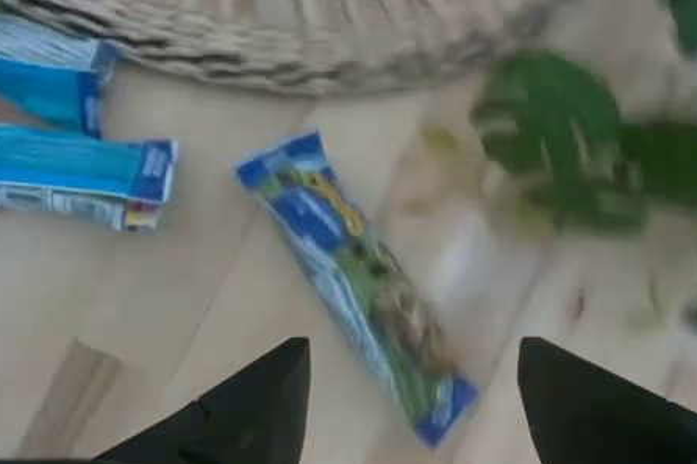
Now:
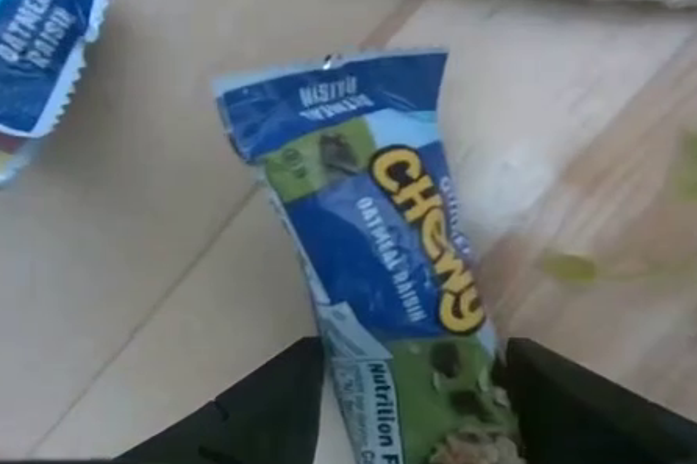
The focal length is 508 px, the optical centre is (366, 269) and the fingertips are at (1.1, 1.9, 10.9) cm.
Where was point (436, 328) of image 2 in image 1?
[349, 237]
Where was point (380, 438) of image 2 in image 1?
[347, 306]
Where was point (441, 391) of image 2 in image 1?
[365, 269]
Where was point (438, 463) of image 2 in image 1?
[377, 306]
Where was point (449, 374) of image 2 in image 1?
[364, 258]
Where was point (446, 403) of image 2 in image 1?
[370, 275]
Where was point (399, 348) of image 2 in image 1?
[338, 255]
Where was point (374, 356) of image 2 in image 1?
[331, 269]
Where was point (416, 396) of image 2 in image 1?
[357, 277]
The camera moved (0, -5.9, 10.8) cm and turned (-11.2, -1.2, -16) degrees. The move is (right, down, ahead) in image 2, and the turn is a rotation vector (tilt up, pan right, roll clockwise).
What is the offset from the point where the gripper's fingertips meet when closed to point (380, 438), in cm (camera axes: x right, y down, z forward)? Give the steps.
Same point in image 1: (347, 306)
Lens distortion: small
Without the rotation = (347, 306) rotated by (11.2, 1.2, 16) degrees = (362, 202)
Shift in y = 202 - 438 = -236 px
Pixels from centre = 202 - 269 = -67 px
Depth = (focal length · move down - pixels from centre · move ahead) / shift = (508 · (-5.9) - (-67) · 10.8) / (-236) = (-2997.2 - (-723.6)) / (-236) = -2273.6 / (-236) = 9.6 cm
Right of the camera = (x - centre x) · depth / focal length = (380 - 366) · 9.6 / 508 = 0.3 cm
Down from the camera = (y - centre y) · depth / focal length = (438 - 269) · 9.6 / 508 = 3.2 cm
From the fingertips = (right, down, depth) - fingertips = (0.3, 3.2, 9.6) - (1.1, 1.9, 10.9) = (-0.8, 1.3, -1.3) cm
If I closed now, would that point be between the fingertips? yes
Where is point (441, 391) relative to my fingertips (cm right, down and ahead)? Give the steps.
Same point in image 1: (365, 269)
Lens distortion: small
Without the rotation = (365, 269) rotated by (11.2, 1.2, 16) degrees = (390, 171)
Shift in y = 171 - 391 = -220 px
Pixels from centre = 171 - 269 = -98 px
Depth = (focal length · move down - pixels from centre · move ahead) / shift = (508 · (-5.9) - (-98) · 10.8) / (-220) = (-2997.2 - (-1058.4)) / (-220) = -1938.8 / (-220) = 8.8 cm
Right of the camera = (x - centre x) · depth / focal length = (441 - 366) · 8.8 / 508 = 1.3 cm
Down from the camera = (y - centre y) · depth / focal length = (391 - 269) · 8.8 / 508 = 2.1 cm
From the fingertips = (right, down, depth) - fingertips = (1.3, 2.1, 8.8) - (1.1, 1.9, 10.9) = (0.2, 0.2, -2.1) cm
If I closed now, would that point be between the fingertips? yes
